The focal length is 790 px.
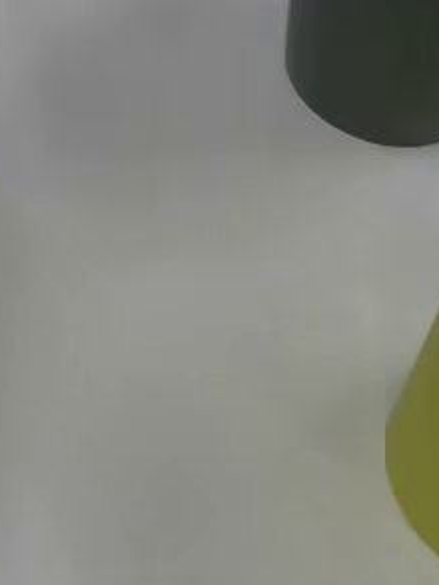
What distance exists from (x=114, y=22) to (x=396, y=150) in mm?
236

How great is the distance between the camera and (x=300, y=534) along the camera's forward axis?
1.415 ft

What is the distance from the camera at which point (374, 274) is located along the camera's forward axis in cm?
53.6

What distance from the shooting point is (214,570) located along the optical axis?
415 millimetres

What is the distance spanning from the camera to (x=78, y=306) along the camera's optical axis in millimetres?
500

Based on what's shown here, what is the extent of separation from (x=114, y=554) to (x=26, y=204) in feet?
0.80

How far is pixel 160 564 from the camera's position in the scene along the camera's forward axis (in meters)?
0.41

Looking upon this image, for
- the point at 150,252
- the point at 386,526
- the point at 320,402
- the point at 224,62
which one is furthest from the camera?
the point at 224,62

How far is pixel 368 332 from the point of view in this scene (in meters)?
0.51

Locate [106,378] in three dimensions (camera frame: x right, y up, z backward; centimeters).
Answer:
(-6.8, -5.2, -47.4)

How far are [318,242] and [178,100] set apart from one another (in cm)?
15.4

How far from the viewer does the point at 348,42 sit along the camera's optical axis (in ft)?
1.79

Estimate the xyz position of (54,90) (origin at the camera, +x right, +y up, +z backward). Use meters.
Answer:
(-0.118, 0.142, -0.597)

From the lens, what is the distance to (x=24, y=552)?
40.8 centimetres

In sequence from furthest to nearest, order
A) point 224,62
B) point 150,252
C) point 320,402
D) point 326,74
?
1. point 224,62
2. point 326,74
3. point 150,252
4. point 320,402

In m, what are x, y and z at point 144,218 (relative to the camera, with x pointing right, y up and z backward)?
(-0.050, 0.047, -0.543)

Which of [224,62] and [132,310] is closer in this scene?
[132,310]

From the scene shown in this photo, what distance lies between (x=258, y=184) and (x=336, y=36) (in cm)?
10.6

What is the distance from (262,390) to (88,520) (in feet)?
0.43

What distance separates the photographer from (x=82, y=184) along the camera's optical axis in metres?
0.55

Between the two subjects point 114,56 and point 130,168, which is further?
point 114,56

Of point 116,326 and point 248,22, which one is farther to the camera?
point 248,22
